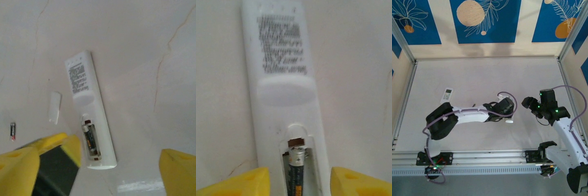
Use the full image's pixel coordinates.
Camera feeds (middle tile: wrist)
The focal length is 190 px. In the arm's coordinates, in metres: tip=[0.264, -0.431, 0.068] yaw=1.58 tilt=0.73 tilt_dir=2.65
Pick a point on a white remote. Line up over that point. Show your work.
White remote: at (282, 62)
Where the gripper would land: (281, 168)
Offset right in the picture ≈ 0.000 m
Offset up in the picture ≈ 0.071 m
Picture right, in the arm's axes = (cos(yaw), sin(yaw)) = (cos(1.58), sin(1.58)) = (-0.009, 1.000)
Picture up, in the arm's axes = (-sin(yaw), cos(yaw)) = (-1.000, -0.009)
Move = offset right * picture right + offset up * picture up = 0.000 * (-0.009, 1.000) + 0.071 * (-1.000, -0.009) = (-0.071, -0.001) m
New position = tip + move = (0.264, -0.431) + (-0.071, -0.001) = (0.193, -0.432) m
Distance to move = sqrt((-0.071)^2 + (-0.001)^2) = 0.071 m
Lined up already (within 0.02 m)? 0.071 >= 0.02, so no
